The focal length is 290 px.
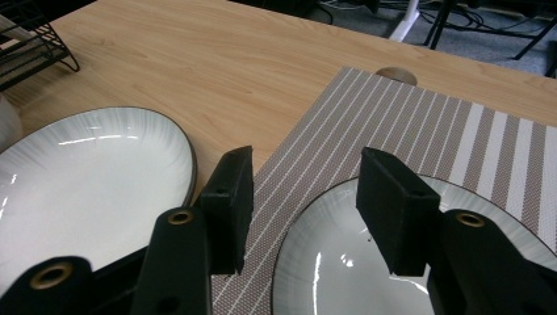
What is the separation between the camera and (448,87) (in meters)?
0.328

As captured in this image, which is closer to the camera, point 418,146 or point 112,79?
point 418,146

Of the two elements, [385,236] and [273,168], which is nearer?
[385,236]

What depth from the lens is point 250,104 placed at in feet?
1.067

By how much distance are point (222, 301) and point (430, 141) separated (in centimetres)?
23.5

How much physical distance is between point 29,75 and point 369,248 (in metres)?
0.415

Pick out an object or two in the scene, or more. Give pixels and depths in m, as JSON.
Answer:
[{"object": "placemat", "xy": [406, 124], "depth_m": 0.294}, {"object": "plate", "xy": [342, 261], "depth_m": 0.203}]

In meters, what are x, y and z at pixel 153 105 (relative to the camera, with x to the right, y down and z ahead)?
(-0.145, -0.061, 0.332)

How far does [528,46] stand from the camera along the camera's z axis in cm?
128.4

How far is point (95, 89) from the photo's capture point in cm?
35.6

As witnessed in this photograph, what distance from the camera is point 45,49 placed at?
38.4 centimetres

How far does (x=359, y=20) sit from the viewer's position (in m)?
1.712

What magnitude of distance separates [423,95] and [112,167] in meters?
0.332

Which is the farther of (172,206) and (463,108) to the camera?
(463,108)

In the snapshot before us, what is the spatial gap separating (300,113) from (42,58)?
0.362m

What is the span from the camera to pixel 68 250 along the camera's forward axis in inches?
8.41

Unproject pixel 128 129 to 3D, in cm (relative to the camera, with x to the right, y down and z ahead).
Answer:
(-14.5, -2.8, 27.5)

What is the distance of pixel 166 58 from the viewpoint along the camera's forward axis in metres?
0.393
